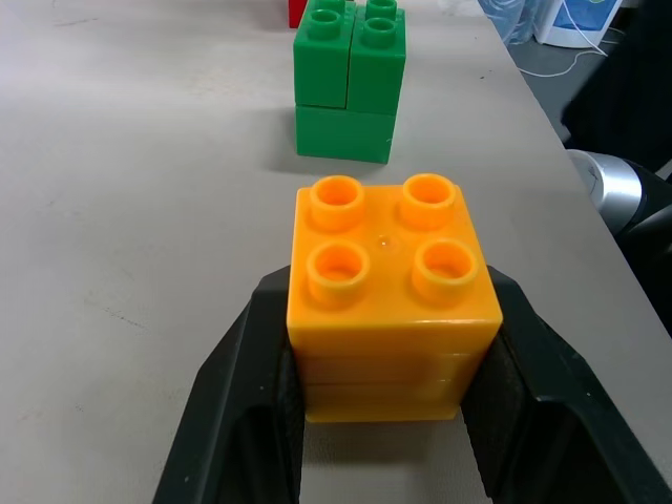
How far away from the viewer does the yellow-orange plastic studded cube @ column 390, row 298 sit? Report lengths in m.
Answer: 0.064 m
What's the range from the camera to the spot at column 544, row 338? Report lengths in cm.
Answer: 6.5 cm
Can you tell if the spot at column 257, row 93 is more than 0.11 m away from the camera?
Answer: yep
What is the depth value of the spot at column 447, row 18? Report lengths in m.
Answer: 0.228 m
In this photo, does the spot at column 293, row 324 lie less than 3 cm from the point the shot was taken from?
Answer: nope
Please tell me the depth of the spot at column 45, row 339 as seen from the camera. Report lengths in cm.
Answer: 9.8 cm
